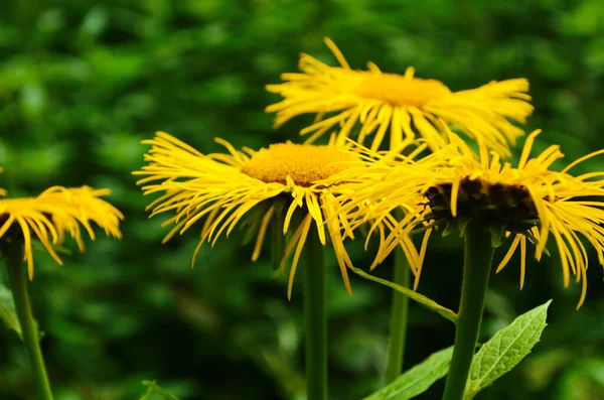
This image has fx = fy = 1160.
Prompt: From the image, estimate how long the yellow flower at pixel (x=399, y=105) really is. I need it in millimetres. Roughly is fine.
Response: 79 mm

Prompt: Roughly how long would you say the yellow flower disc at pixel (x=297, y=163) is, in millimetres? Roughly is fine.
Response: 30 mm

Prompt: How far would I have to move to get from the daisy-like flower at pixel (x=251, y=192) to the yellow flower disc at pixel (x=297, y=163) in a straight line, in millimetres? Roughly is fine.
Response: 17 mm

